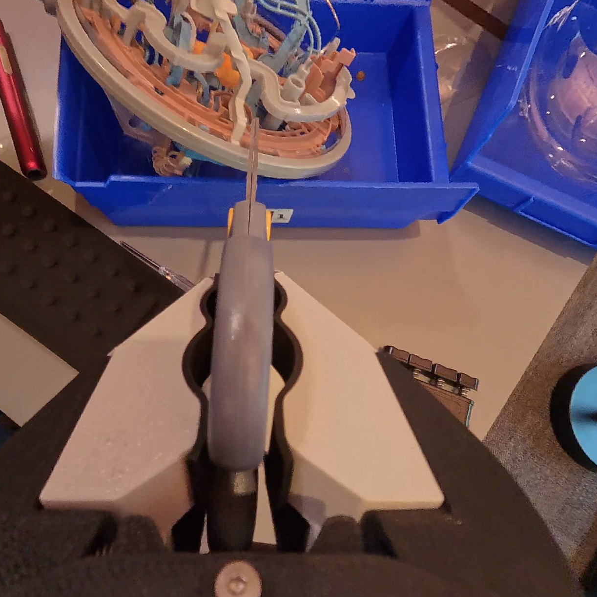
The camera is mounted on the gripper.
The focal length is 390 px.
Input: what depth is the red screwdriver handle near (10, 95) at
Answer in inches. Return JSON.
Output: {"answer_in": 12.6}
Input: So how far away from us is the blades near (252, 161) in this picture? Answer in inches. Return JSON.
Output: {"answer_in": 7.8}
Input: dist the blades near (252, 161) to the red screwdriver handle near (10, 95)? Answer in inches. Return JSON.
Output: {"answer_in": 11.2}
Input: How far apart, point to point, are the surface at (578, 326) and the blue bin near (408, 111)? Answer in inches. Return JSON.
Output: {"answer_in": 58.0}
Input: Which is at less depth: the surface at (578, 326) or the blue bin near (408, 111)? Return JSON.
Output: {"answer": "blue bin near (408, 111)"}
Input: I need to know if the surface at (281, 231) is closer than 20 inches to the camera. Return JSON.
Output: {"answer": true}
